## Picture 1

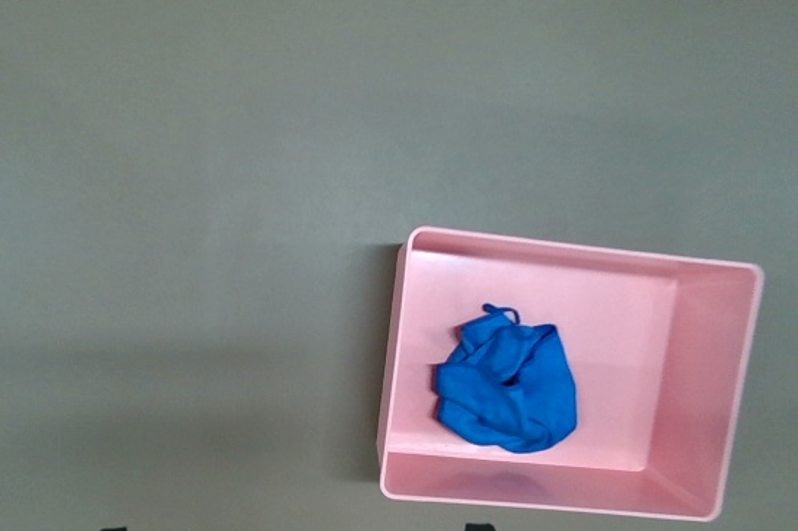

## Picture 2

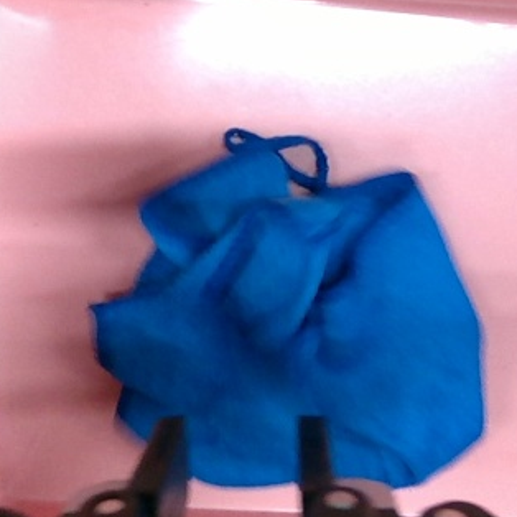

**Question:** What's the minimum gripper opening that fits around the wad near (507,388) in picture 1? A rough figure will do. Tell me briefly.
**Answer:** Just about 15 centimeters.

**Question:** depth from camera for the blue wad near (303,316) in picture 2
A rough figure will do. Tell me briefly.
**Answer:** 24 centimeters.

